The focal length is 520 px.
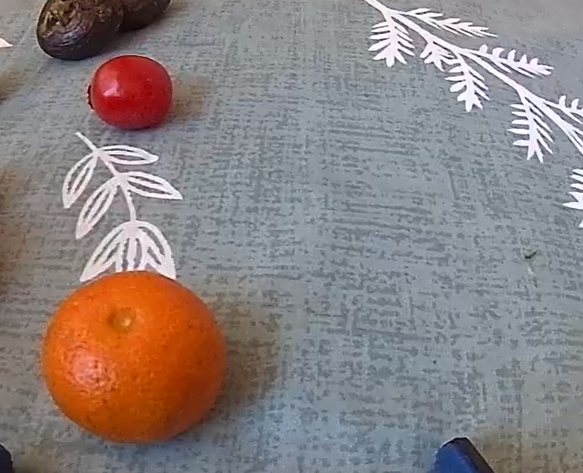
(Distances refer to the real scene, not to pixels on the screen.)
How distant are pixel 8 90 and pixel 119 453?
0.18m

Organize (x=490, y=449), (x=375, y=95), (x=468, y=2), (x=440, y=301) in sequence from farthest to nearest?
(x=468, y=2) → (x=375, y=95) → (x=440, y=301) → (x=490, y=449)

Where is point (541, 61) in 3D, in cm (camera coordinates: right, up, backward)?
(13.2, 9.3, -24.0)

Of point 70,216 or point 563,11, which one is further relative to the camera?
point 563,11

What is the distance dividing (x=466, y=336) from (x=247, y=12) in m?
0.19

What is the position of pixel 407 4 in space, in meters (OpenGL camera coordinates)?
(0.066, 0.127, -0.261)

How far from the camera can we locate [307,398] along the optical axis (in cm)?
11.9

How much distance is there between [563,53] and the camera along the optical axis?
0.817 feet

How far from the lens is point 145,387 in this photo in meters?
0.09

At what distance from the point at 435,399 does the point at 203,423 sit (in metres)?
0.06

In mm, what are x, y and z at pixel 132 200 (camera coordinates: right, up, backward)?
(-50, 12, -161)

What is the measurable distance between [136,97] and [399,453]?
0.461 feet

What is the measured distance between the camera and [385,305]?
139 mm

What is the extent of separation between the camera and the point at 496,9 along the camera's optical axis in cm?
27.3

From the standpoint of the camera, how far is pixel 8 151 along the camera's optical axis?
0.18m

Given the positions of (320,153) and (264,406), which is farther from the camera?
(320,153)

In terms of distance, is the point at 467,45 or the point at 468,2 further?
the point at 468,2

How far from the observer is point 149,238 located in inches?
5.94

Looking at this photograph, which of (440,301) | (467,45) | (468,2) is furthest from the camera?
(468,2)

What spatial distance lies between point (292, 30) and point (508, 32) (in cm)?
12.0

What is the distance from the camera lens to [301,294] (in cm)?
13.9

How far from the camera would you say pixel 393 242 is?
153 mm

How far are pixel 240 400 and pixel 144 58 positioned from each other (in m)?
0.13
